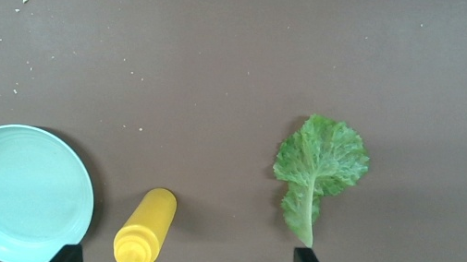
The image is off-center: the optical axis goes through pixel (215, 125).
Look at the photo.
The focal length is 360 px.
> If the camera's axes are x right, y down, z forward, what are the coordinates of the green lettuce leaf relative to the camera, in centimetres?
(14.1, 4.6, 47.1)
> Suppose the fingertips of the gripper sit at the origin. Along the camera axes, x right, y down, z forward, where is the yellow squeeze bottle, in centimetres?
(-6.4, 5.4, 19.0)
